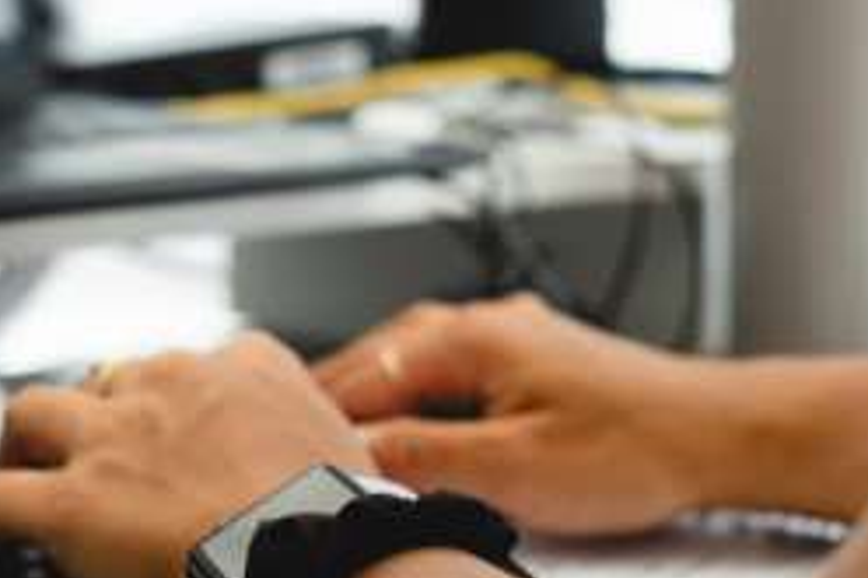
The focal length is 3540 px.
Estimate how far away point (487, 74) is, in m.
1.525
